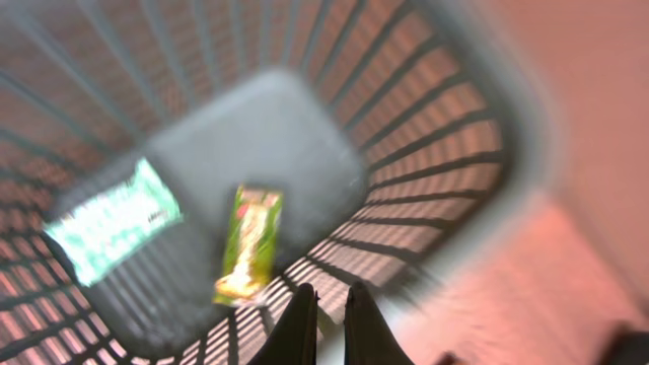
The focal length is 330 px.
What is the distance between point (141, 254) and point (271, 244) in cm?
15.3

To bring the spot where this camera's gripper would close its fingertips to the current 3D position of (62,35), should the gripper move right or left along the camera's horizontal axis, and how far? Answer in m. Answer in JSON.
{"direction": "left", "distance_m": 0.180}

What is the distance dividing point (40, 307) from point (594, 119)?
2.254ft

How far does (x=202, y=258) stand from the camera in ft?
1.31

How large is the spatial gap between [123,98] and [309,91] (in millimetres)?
225

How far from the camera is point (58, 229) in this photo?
1.137 ft

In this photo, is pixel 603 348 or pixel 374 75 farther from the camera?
pixel 603 348

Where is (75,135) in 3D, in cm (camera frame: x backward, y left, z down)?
(-31.4, 24.2, -4.6)

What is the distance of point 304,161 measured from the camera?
1.463ft

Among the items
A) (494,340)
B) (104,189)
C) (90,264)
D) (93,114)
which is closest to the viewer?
(93,114)

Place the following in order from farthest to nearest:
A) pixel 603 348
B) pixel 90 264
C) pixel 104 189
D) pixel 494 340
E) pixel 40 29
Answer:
pixel 603 348 > pixel 494 340 > pixel 104 189 > pixel 90 264 > pixel 40 29

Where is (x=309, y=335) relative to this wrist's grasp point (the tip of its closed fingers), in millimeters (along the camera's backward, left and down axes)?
(24, 3, -1)

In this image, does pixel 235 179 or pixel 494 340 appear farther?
pixel 494 340

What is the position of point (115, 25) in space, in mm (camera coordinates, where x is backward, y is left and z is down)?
(-244, 158, -118)

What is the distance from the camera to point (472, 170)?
263 mm

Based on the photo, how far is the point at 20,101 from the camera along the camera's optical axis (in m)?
0.25

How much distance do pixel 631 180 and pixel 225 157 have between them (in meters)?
0.57

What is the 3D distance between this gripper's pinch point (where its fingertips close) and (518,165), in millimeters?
187

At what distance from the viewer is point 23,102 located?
0.815 ft

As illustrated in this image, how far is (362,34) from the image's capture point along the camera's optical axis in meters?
0.32

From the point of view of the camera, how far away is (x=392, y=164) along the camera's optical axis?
39.5cm

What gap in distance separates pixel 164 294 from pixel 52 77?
0.25 m

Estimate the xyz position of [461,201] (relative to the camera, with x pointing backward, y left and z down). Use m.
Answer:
(-0.246, -0.102, 0.013)

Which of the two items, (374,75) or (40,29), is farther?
(374,75)

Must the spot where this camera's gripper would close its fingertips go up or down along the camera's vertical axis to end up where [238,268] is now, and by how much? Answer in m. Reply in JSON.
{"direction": "down", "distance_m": 0.061}

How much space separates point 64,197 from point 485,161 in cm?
43.6

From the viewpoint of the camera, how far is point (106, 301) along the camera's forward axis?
0.36 metres
